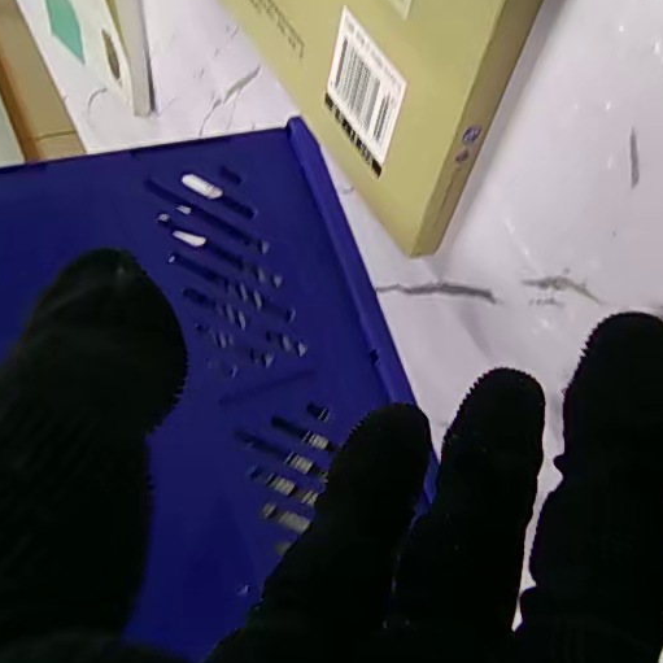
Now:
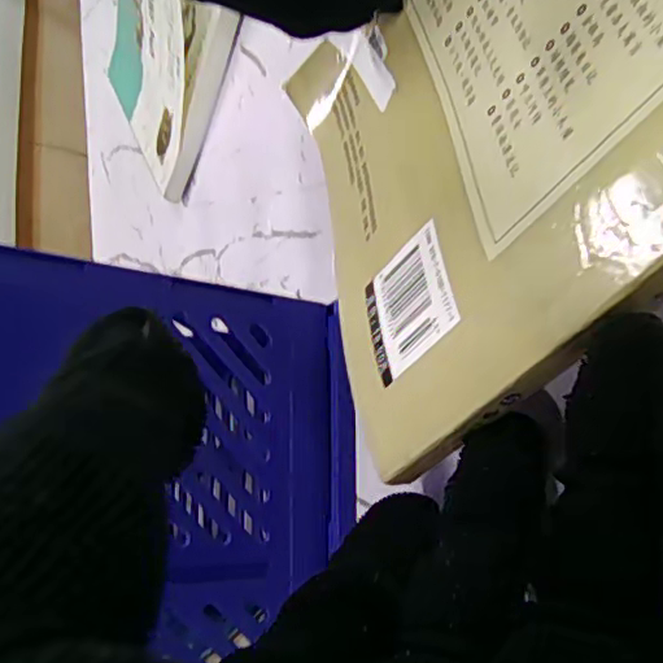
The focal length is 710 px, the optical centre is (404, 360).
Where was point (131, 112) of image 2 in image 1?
[82, 54]
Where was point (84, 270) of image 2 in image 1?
[49, 168]
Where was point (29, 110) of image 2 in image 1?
[15, 111]
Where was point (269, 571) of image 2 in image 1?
[317, 376]
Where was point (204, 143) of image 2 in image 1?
[147, 49]
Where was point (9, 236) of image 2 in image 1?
hidden
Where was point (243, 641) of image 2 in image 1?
[317, 440]
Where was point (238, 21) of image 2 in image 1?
out of view
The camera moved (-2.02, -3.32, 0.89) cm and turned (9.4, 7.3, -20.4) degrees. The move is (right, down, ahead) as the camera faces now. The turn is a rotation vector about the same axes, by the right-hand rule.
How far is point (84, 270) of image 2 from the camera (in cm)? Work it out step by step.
In image 1: (49, 168)
Lens distortion: small
Without the rotation = (49, 168) rotated by (-9.4, -7.3, 20.4) degrees = (23, 149)
Disparity in y = 149 - 270 = -121 px
Pixels from centre = 149 - 360 = -211 px
Depth = (focal length * move down - pixels from centre * move ahead) / disparity = (710 * (-3.32) - (-211) * 0.89) / (-121) = (-2357.2 - (-187.79)) / (-121) = -2169.41 / (-121) = 17.9 cm
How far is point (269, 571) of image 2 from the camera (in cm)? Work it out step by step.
In image 1: (317, 376)
Lens distortion: small
Without the rotation = (317, 376) rotated by (-9.4, -7.3, 20.4) degrees = (202, 444)
Disparity in y = 444 - 571 = -127 px
Pixels from centre = 444 - 360 = 84 px
Depth = (focal length * move down - pixels from centre * move ahead) / disparity = (710 * (-3.32) - 84 * 0.89) / (-127) = (-2357.2 - 74.76) / (-127) = -2431.96 / (-127) = 19.1 cm
